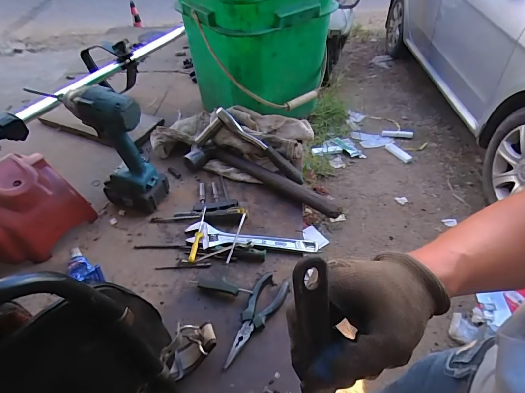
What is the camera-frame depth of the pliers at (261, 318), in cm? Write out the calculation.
Edge pixels: (272, 274), (224, 370)
True size parallel to the image plane ≈ 16.5 cm
Size in pixels = √((272 - 224)² + (370 - 274)²) = 107 px
Focal length ≈ 330 px
Depth = focal length · true size / size in pixels = 330 · 16.5 / 107 = 50.9 cm
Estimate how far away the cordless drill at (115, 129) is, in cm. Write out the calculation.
Edge pixels: (87, 85), (152, 213)
True size parallel to the image plane ≈ 27.3 cm
Size in pixels = √((152 - 87)² + (213 - 85)²) = 144 px
Depth = focal length · true size / size in pixels = 330 · 27.3 / 144 = 62.6 cm
